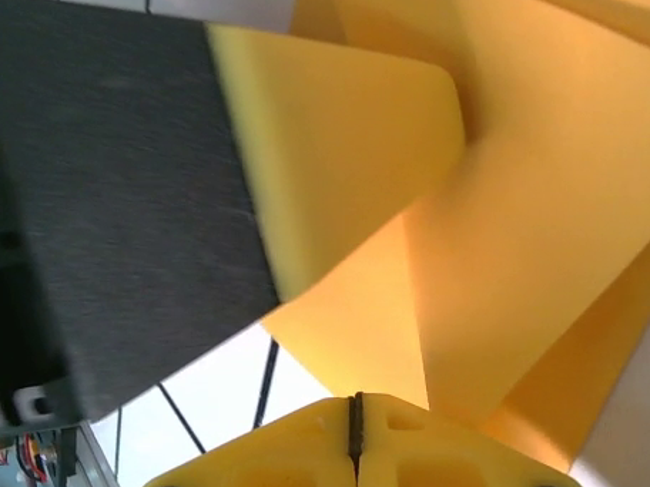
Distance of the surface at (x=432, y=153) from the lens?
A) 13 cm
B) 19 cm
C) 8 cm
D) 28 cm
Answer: C) 8 cm
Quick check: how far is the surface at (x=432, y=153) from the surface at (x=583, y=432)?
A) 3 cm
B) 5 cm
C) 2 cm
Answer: B) 5 cm
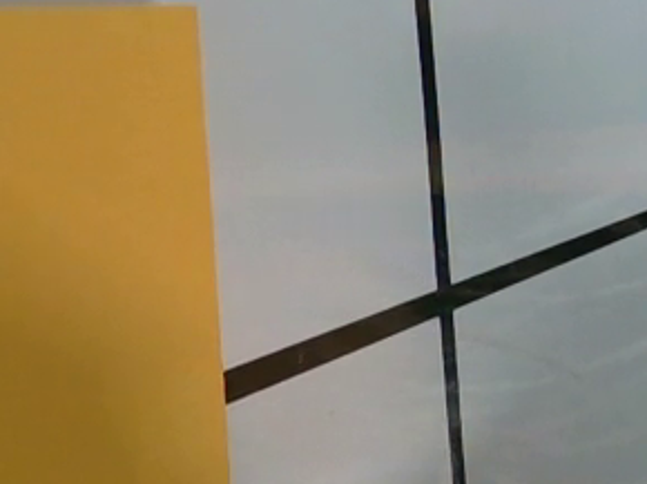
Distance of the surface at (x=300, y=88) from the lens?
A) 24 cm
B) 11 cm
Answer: B) 11 cm
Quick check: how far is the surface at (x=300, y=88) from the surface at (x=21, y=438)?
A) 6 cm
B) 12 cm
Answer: A) 6 cm
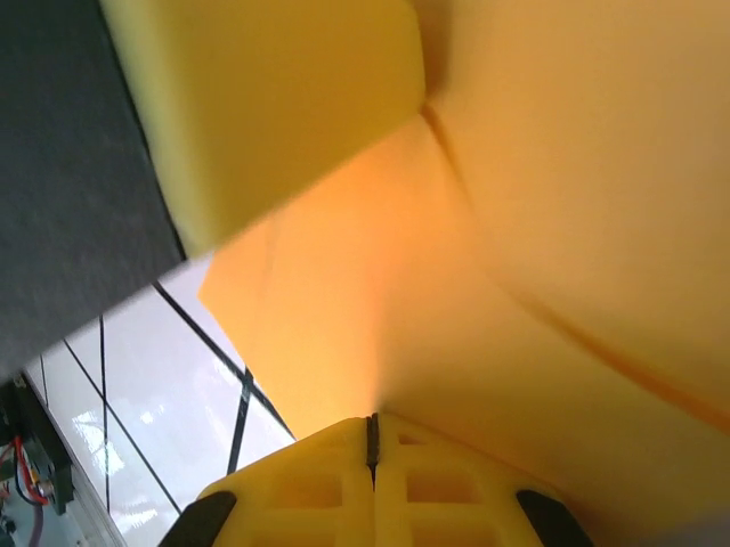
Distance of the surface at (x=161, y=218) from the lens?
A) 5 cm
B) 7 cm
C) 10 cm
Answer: A) 5 cm
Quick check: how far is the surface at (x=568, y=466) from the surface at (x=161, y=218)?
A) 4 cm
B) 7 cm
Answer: B) 7 cm
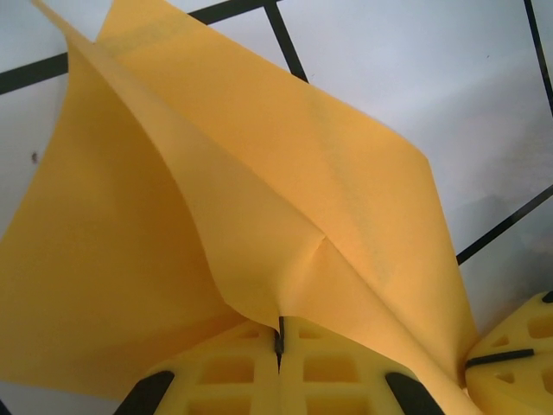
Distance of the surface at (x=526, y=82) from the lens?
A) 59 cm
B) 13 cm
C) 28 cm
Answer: B) 13 cm
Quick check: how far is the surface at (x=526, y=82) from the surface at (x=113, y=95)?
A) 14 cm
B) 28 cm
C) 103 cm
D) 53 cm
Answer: A) 14 cm
